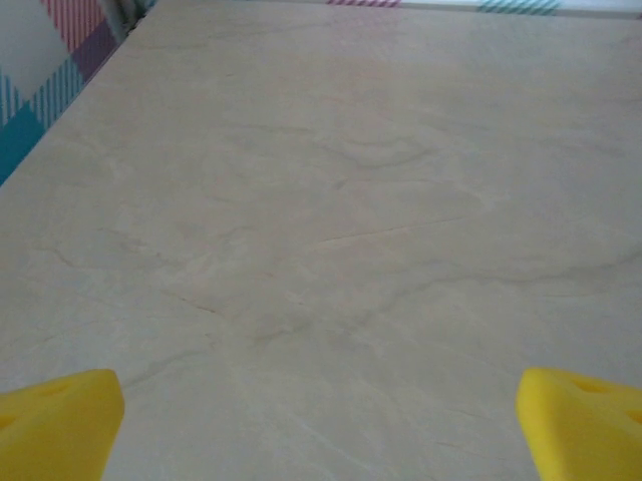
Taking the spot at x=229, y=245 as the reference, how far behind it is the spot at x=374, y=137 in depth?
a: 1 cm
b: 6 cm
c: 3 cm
b
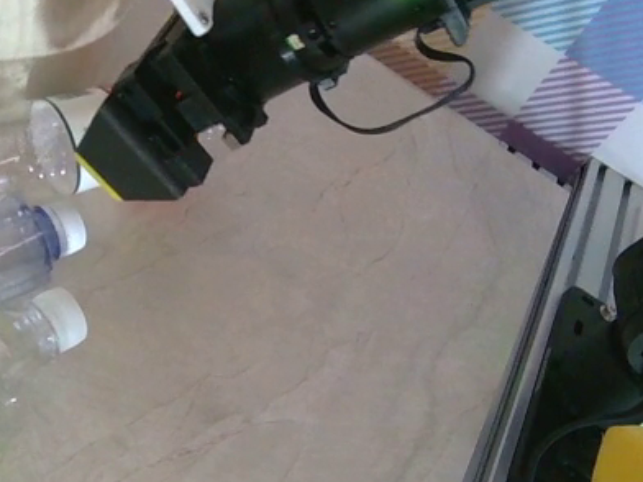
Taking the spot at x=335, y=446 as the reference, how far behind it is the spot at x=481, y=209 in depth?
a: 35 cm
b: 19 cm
b
